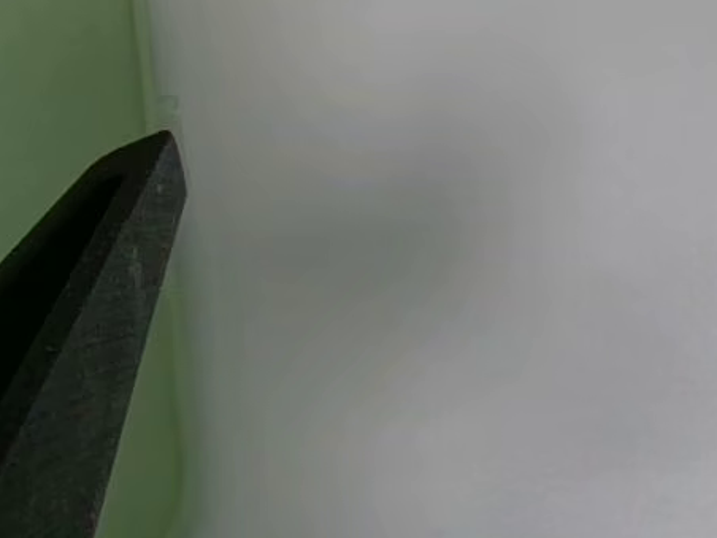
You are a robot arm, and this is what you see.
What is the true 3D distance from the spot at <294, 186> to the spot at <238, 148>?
around 2.1 cm
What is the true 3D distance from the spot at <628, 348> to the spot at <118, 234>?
around 21.8 cm
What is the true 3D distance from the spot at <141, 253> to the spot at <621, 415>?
around 21.1 cm
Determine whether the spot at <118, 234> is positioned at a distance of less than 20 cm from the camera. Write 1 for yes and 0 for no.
1
